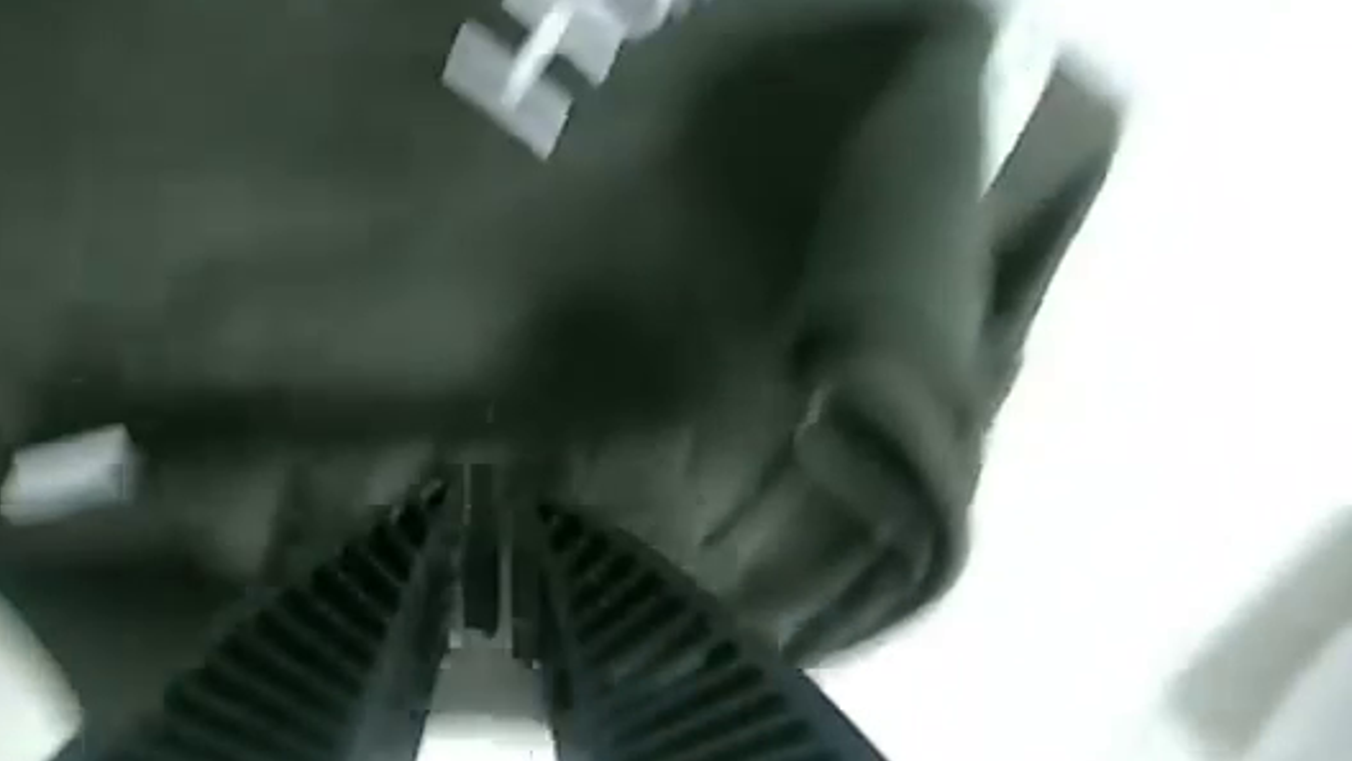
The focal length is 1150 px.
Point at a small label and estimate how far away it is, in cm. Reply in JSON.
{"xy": [67, 475], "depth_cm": 18.4}
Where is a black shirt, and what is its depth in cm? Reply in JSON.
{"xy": [357, 188], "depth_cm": 17.7}
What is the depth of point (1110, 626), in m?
0.206
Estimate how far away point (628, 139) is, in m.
0.177
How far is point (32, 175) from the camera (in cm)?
17.5
